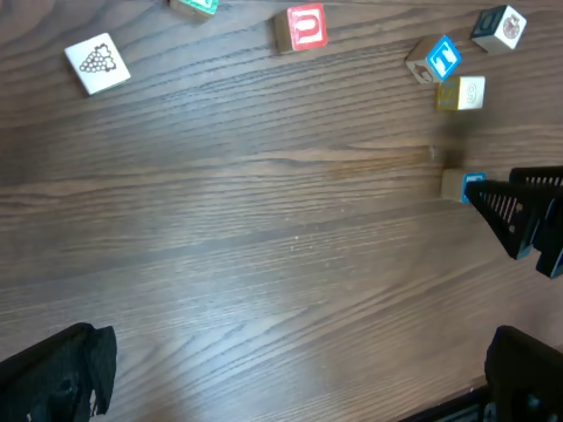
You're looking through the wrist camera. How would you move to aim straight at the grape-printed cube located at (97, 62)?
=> Left 4.8 inches / up 2.0 inches.
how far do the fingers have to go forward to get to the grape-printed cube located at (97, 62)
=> Approx. 7.7 inches.
